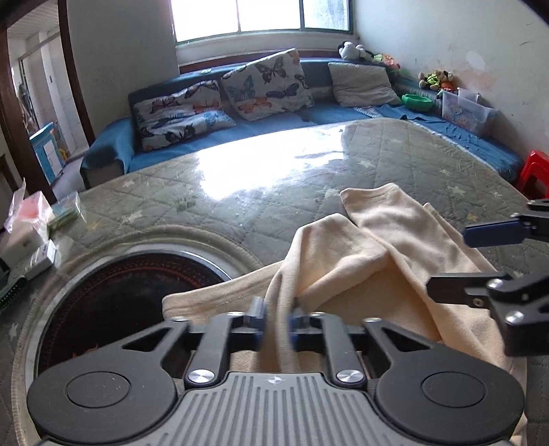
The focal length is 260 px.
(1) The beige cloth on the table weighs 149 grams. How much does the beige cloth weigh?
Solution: The beige cloth weighs 149 grams.
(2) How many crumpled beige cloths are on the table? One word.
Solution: One
(3) Any idea how far the crumpled cream garment at (371, 261) is from pixel (169, 227)?
Solution: Approx. 21.4 centimeters
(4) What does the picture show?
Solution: A black gripper is over a crumpled beige cloth on a grey speckled table, with a blue sofa and cushions behind it.
(5) From this vantage point, how far off is the round black heater at (123, 298)?
Solution: Approx. 20.6 centimeters
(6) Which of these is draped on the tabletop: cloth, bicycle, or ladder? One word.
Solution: Cloth
(7) Give the 3D distance separating the spot at (240, 192) and the round black heater at (123, 298).
Solution: Approx. 18.3 centimeters
